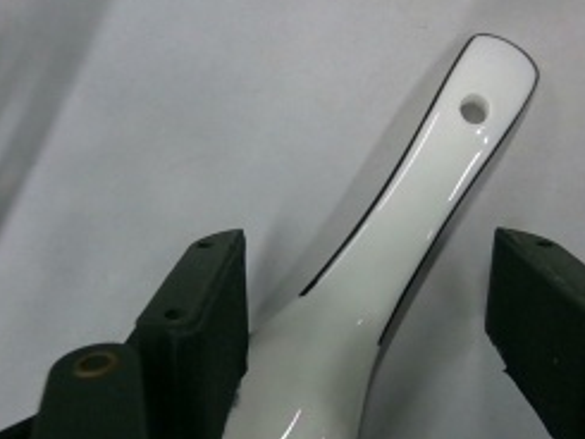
- Between the white ceramic spoon at column 395, row 244 and pixel column 454, row 318, how far is it? Answer in cm.
- 2.1 centimeters
- Pixel column 137, row 120 and pixel column 263, row 320: distance?
A) 9.4 centimeters B) 3.1 centimeters C) 5.4 centimeters
- C
- How far would I have to move to get from pixel column 500, row 156 to pixel column 218, row 199 in a straight line?
A) 22.8 centimeters B) 3.3 centimeters C) 6.3 centimeters D) 12.0 centimeters
- C
- Next, the distance between pixel column 399, row 213 and pixel column 476, row 220.
A) 3.2 centimeters B) 1.7 centimeters
- B
- How far away from the viewer does the white ceramic spoon at column 395, row 244 sit?
A) 6.5 centimeters B) 10.9 centimeters
- B
